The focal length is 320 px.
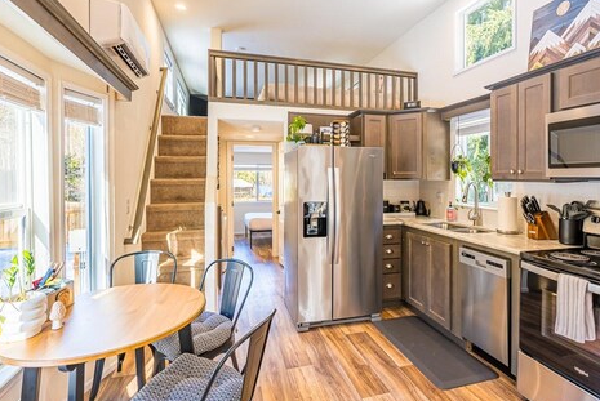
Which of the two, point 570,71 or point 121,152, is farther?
point 121,152

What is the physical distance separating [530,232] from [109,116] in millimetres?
3629

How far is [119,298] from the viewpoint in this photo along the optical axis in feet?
6.44

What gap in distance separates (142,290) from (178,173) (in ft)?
8.29

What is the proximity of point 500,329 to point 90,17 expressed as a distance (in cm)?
371

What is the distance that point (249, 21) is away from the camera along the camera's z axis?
4.67 metres

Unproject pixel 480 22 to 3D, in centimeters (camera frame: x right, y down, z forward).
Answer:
(208, -205, 333)

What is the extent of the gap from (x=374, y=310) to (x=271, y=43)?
462 centimetres

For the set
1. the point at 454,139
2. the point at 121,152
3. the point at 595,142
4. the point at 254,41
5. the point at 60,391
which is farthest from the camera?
the point at 254,41

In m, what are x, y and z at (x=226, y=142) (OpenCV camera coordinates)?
(-1.29, -1.07, 5.73)

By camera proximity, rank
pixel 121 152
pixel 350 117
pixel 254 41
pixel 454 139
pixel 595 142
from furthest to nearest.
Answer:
1. pixel 254 41
2. pixel 350 117
3. pixel 454 139
4. pixel 121 152
5. pixel 595 142

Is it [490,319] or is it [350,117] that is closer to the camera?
[490,319]

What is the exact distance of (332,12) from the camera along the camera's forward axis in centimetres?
426

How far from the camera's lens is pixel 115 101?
2.81 meters

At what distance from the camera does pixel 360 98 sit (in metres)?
4.59

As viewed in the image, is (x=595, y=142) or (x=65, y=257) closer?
(x=595, y=142)

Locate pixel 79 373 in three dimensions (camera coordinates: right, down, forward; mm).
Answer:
(-1016, 795, 1613)

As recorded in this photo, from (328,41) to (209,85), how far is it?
2375 mm

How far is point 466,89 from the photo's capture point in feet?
11.6

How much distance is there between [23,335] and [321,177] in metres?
2.40

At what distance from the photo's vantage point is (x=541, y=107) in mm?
2178

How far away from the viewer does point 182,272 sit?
371 cm

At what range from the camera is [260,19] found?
4615mm
